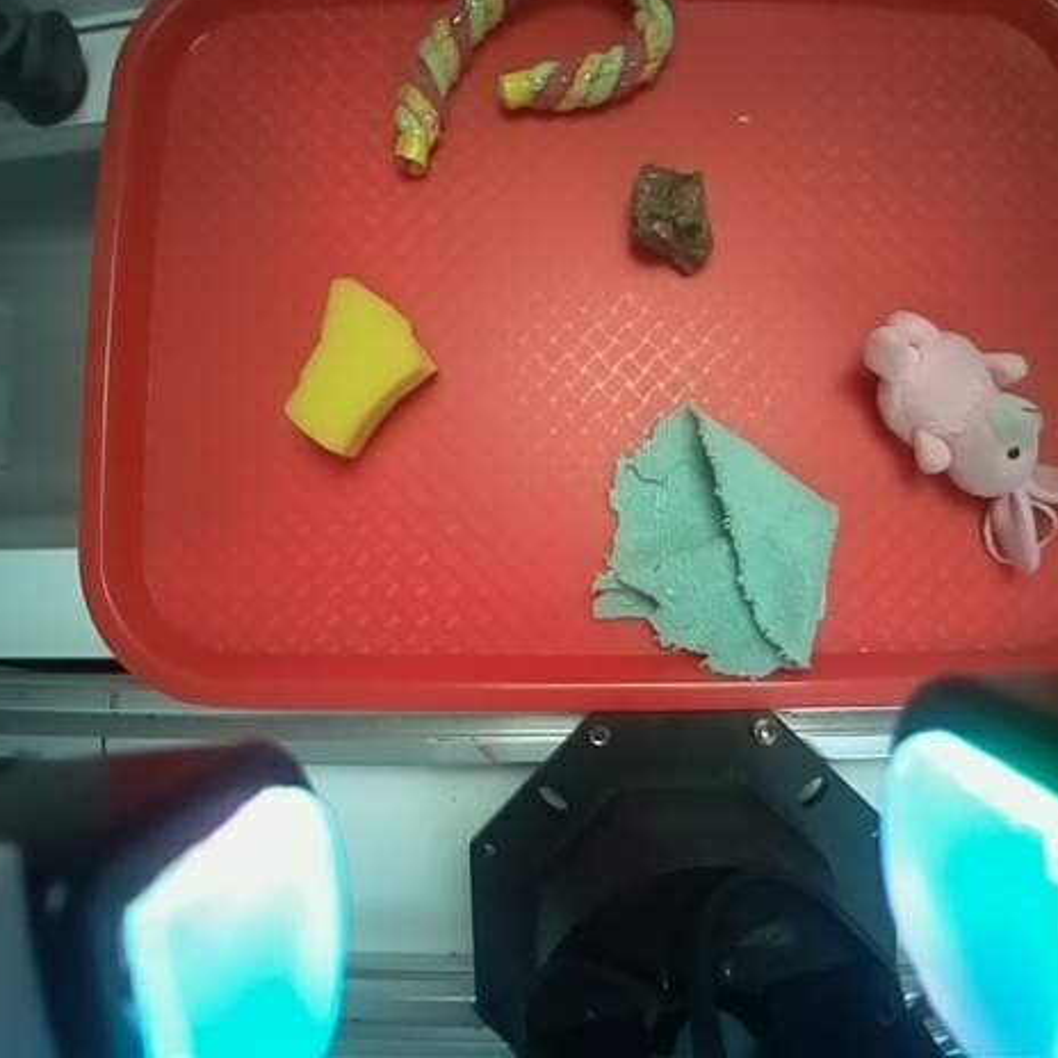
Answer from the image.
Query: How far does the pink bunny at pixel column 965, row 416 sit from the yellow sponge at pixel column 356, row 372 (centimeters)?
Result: About 22.6 cm
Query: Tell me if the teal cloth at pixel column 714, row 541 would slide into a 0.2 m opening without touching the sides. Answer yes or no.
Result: Yes
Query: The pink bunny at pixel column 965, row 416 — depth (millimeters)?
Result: About 280 mm
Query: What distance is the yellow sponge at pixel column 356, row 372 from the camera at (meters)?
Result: About 0.270 m
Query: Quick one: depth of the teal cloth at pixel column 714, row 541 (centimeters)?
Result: About 28.6 cm
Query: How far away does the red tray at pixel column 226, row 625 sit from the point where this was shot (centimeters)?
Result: About 29.7 cm
